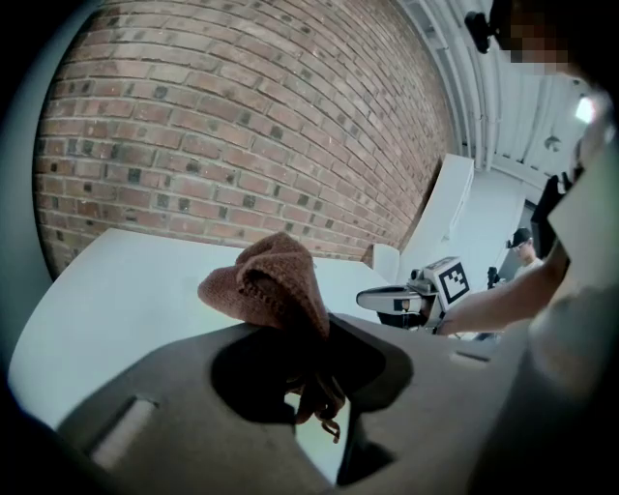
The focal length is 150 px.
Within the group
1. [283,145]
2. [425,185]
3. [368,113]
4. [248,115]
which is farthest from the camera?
[425,185]

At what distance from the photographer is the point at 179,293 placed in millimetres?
237

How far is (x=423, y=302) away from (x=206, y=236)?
0.587 meters

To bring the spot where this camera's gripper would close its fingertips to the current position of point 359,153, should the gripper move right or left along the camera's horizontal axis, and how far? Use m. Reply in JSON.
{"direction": "right", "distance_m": 0.217}

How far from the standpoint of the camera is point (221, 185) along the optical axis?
1.260 ft

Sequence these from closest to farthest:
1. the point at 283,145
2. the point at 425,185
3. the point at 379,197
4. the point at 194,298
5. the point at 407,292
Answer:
the point at 407,292, the point at 194,298, the point at 283,145, the point at 379,197, the point at 425,185

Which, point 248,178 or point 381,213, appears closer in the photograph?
point 248,178

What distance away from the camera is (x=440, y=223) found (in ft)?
3.169

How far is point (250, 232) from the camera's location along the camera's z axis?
1.656ft

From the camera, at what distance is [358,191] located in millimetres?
674

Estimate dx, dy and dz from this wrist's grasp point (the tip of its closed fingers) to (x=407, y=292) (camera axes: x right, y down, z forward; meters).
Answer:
(0.164, 0.032, 0.109)

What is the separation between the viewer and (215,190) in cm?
38.2

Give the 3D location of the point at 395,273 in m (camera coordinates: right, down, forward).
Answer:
(0.723, 0.248, 1.105)

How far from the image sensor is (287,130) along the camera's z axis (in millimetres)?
396

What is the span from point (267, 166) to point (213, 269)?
34.8 centimetres

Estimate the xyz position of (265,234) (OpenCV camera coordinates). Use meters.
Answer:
(-0.163, -0.034, 0.538)

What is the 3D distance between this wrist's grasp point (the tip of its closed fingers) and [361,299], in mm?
163

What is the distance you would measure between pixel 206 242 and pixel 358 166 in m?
0.687

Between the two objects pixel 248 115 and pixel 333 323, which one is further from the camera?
pixel 248 115

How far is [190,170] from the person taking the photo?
31.9cm

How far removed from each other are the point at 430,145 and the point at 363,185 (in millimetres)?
881

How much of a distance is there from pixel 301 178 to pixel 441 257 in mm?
1249

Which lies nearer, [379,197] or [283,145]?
[283,145]

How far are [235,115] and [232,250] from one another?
421 millimetres

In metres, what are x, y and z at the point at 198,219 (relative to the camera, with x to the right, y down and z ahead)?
(-0.344, -0.074, 0.392)

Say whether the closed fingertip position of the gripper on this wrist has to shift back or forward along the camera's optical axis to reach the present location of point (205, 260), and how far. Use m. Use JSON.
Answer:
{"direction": "forward", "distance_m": 0.253}

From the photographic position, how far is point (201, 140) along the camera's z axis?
29.7 cm
